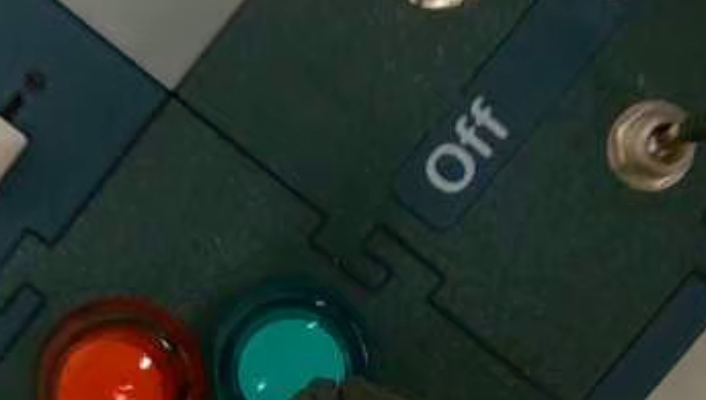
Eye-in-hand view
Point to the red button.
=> <120, 380>
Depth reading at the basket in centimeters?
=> Not in frame
